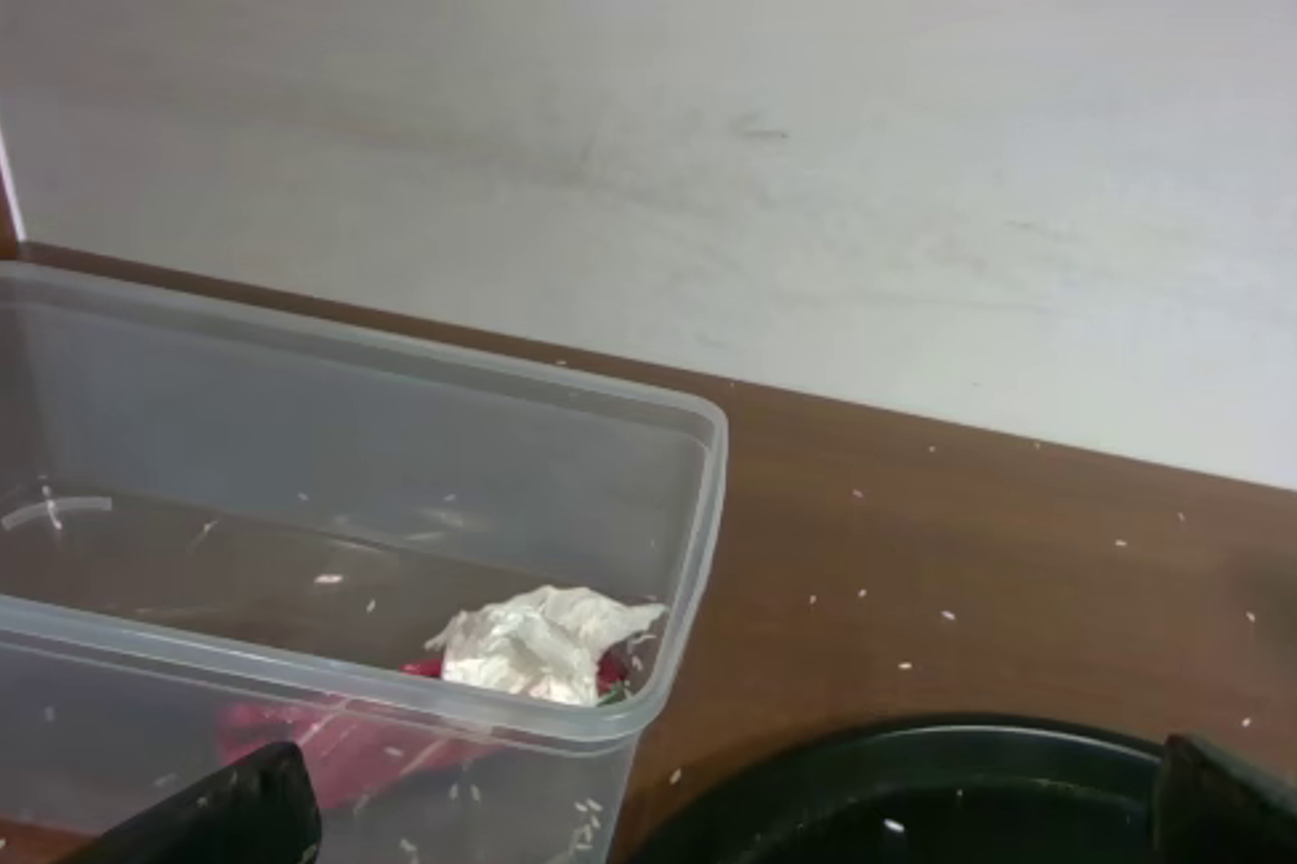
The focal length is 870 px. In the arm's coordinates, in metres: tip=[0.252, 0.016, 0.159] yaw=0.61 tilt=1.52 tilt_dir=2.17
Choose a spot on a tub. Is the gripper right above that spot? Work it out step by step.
Tub: pixel (288, 506)
Going straight down, the gripper lands: below the image
Gap right in the image: about -0.181 m
Gap up in the image: about 0.270 m
Image right, in the arm's axes = (cos(yaw), sin(yaw)) = (cos(0.61), sin(0.61)) = (0.820, 0.573)
Image up, in the arm's axes = (-sin(yaw), cos(yaw)) = (-0.573, 0.820)
Move = gap right * image right + gap up * image up = -0.181 * (0.820, 0.573) + 0.270 * (-0.573, 0.820) = (-0.303, 0.118) m
New position = tip + move = (0.252, 0.016) + (-0.303, 0.118) = (-0.051, 0.134) m
Distance to move = sqrt((-0.303)^2 + 0.118^2) = 0.325 m
Lined up (within 0.02 m)? 0.325 >= 0.02, so no
